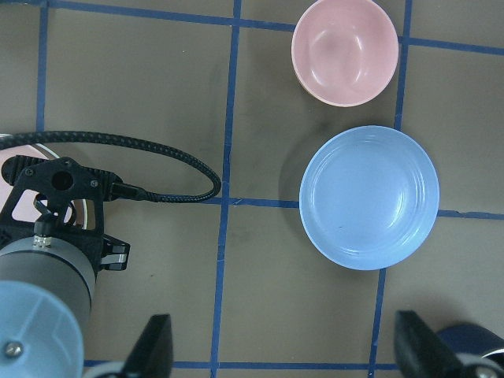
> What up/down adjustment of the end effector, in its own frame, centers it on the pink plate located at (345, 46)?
Roughly 21.2 cm up.
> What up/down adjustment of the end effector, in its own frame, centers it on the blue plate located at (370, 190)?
Roughly 1.4 cm up.
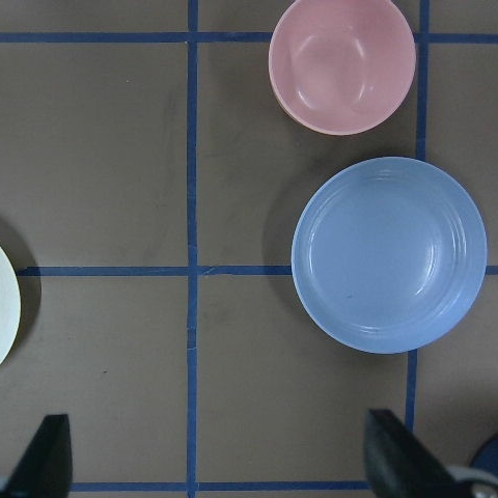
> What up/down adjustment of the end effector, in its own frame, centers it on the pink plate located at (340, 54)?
Roughly 21.7 cm up.
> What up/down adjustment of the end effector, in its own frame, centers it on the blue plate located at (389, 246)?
Roughly 2.2 cm up.
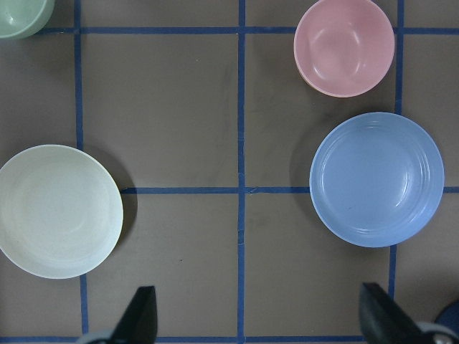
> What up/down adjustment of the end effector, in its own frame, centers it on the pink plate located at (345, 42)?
Roughly 21.1 cm up.
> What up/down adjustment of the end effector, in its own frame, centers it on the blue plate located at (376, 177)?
Roughly 1.0 cm up.
